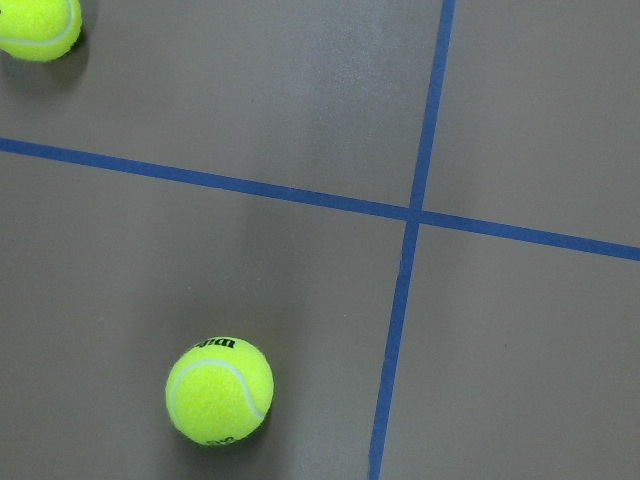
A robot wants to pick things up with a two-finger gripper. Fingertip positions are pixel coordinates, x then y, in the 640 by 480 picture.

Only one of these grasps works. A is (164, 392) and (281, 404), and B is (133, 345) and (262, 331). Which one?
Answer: A

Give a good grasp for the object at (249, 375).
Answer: [[176, 341], [273, 431]]

